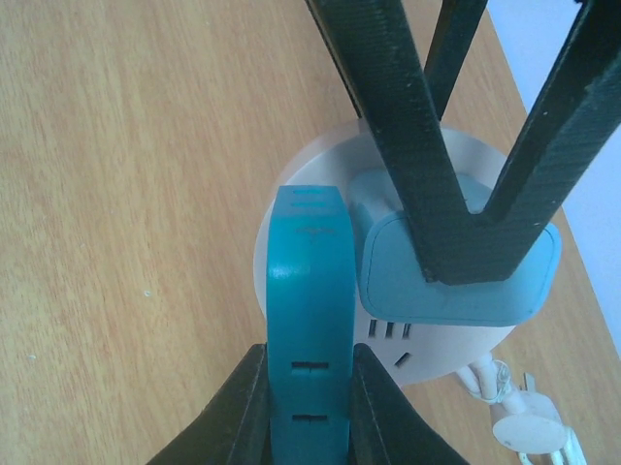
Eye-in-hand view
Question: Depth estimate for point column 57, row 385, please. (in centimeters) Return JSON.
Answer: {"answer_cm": 19.0}

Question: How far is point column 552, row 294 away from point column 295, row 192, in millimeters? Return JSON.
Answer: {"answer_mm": 435}

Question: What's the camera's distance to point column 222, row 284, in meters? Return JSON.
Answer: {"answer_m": 0.244}

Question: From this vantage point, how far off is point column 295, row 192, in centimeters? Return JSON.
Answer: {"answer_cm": 9.6}

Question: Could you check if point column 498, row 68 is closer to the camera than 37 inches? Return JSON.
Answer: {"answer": true}

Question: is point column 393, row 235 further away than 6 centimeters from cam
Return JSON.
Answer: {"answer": true}

